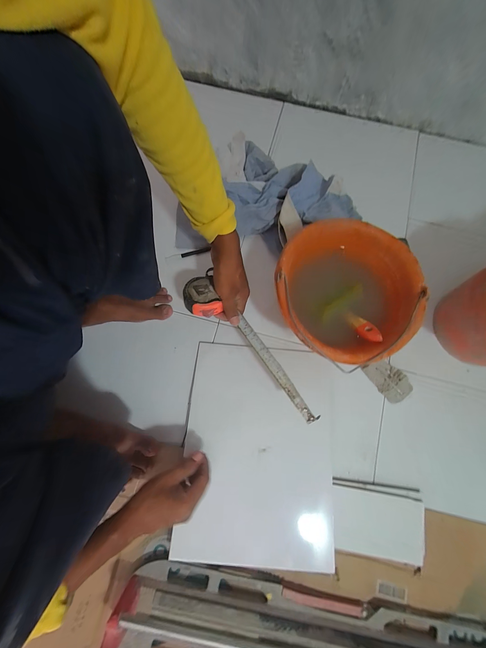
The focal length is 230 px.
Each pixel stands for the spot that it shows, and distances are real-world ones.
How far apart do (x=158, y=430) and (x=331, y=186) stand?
25.99 inches

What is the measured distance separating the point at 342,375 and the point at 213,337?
0.30m

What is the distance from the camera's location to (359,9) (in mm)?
539

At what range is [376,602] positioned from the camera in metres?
0.39

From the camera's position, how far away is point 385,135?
0.72 meters

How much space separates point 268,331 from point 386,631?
1.938ft

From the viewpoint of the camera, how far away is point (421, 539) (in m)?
0.41

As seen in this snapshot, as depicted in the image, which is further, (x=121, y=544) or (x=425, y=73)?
(x=425, y=73)

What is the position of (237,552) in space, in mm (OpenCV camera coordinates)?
(-10, 421, 400)

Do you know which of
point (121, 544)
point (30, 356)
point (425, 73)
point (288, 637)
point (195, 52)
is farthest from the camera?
point (195, 52)

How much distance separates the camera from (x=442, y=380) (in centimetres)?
51.3

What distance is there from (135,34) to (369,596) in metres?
0.84

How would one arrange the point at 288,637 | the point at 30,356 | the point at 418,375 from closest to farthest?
the point at 30,356 → the point at 288,637 → the point at 418,375

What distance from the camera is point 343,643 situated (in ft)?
1.22

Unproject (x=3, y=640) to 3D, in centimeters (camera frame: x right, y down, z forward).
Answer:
(-14.6, 19.4, 13.1)

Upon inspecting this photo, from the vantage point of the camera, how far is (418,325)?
0.38 metres

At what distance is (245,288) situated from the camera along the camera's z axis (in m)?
0.43

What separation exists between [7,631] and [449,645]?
0.69 metres

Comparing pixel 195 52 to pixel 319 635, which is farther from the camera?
pixel 195 52

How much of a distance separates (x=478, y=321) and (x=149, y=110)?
0.61 metres

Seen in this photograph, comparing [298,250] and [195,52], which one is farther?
[195,52]

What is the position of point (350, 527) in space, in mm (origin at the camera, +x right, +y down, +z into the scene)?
(206, 392, 420)

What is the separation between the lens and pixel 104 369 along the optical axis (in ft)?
1.68
